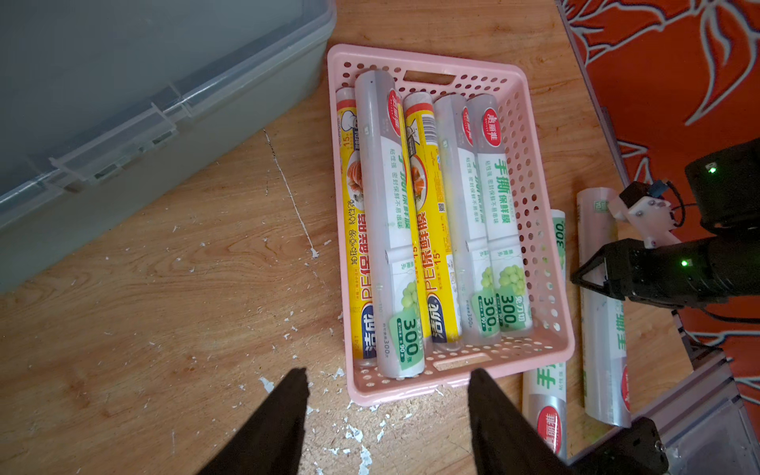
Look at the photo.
### The distance from the gripper fingertips to the pink basket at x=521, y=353 is what? Tell me briefly.
25.8 centimetres away.

